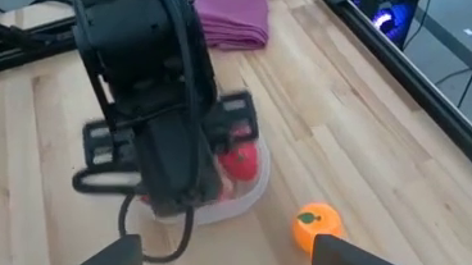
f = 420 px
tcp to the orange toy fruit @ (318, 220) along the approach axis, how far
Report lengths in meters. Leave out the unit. 0.299
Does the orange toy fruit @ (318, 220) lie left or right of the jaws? right
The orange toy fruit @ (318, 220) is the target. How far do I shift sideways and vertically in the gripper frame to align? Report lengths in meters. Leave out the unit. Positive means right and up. [0.120, -0.143]
